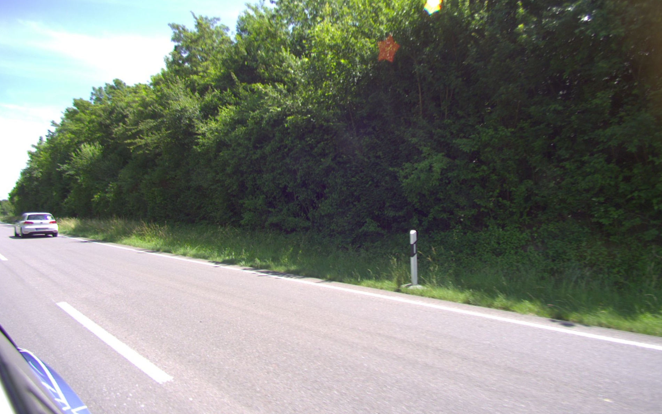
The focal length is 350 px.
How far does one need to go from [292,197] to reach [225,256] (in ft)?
18.6

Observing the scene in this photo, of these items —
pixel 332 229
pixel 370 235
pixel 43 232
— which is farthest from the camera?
pixel 43 232

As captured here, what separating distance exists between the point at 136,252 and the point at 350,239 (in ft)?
27.5

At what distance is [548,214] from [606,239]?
4.23 feet

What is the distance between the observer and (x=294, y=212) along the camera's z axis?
50.5 feet

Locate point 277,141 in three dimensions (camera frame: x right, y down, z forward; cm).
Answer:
(-224, -268, 1456)

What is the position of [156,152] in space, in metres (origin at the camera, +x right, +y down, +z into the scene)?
(-13.12, -3.97, 25.85)

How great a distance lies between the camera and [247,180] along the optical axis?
17.0 m

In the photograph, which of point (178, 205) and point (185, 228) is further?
point (178, 205)

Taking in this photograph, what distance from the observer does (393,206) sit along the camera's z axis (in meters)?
11.8

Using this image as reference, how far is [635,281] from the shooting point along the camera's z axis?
701cm

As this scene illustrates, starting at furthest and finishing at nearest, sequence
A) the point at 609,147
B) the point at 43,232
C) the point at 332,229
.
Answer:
the point at 43,232 → the point at 332,229 → the point at 609,147

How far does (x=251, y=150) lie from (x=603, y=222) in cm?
1306

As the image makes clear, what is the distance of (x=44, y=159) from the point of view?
53.2 m

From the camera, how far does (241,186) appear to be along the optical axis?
1793 centimetres

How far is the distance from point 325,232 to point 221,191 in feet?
23.4

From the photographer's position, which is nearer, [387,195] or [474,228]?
[474,228]

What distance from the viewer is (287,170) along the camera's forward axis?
15096 millimetres

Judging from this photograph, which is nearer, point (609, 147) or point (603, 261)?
point (603, 261)

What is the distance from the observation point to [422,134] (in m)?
10.5

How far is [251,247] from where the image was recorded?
1250 centimetres

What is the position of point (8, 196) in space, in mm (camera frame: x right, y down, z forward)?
(-66022, -2143, 69959)

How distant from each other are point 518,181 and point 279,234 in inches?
386
